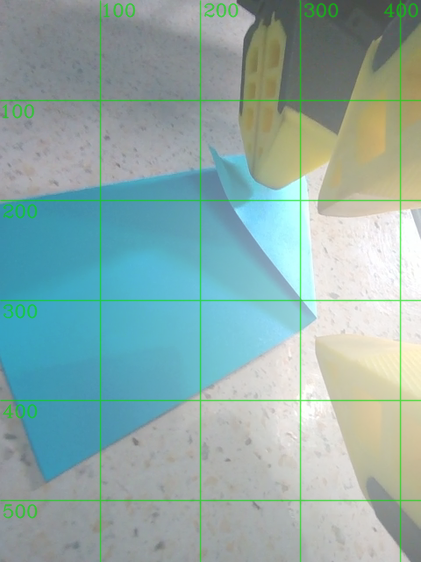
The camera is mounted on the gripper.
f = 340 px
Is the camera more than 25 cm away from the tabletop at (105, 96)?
No

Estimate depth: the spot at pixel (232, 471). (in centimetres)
9.7 cm

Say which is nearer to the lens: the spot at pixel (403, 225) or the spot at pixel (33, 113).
The spot at pixel (33, 113)

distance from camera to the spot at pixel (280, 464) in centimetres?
10.2 cm

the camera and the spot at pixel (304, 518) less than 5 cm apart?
No

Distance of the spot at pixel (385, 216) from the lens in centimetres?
20.8 cm

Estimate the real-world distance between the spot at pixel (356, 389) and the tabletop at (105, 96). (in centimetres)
20.6 cm

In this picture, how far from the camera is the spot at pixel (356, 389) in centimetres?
7.1 cm

